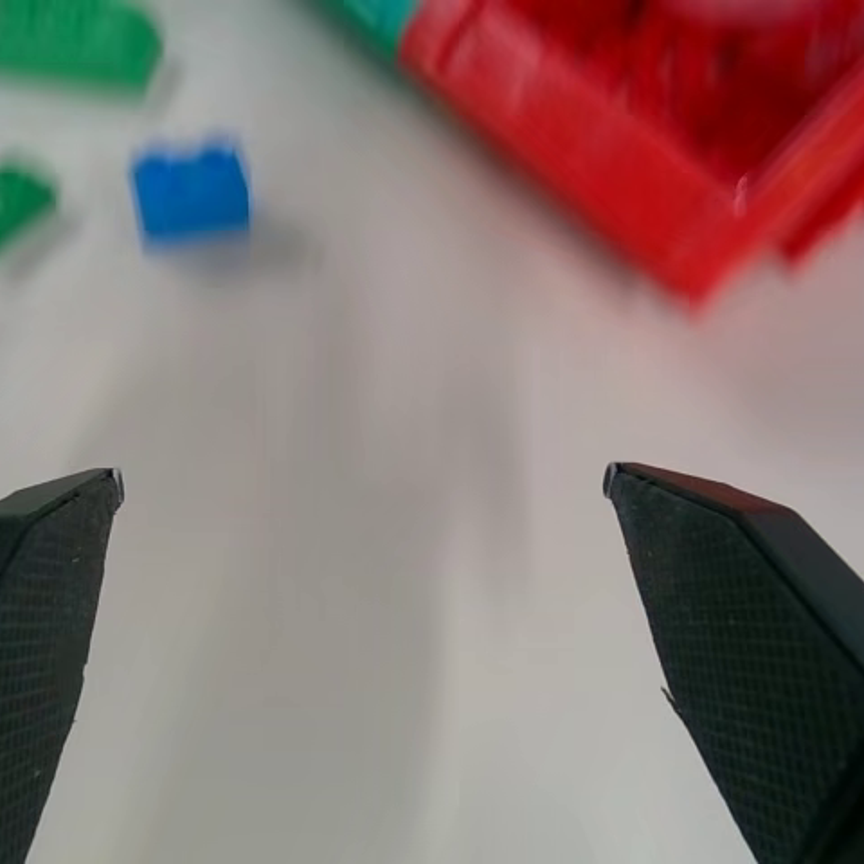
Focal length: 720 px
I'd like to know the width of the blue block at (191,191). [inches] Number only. 1.3
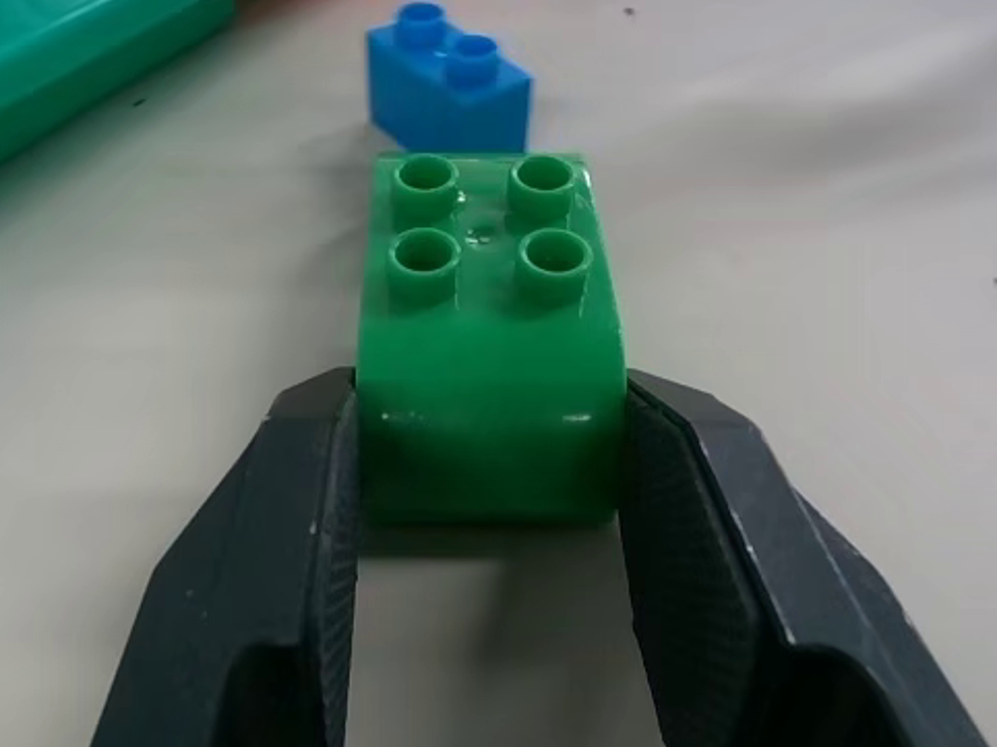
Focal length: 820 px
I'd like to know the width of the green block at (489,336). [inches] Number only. 1.2
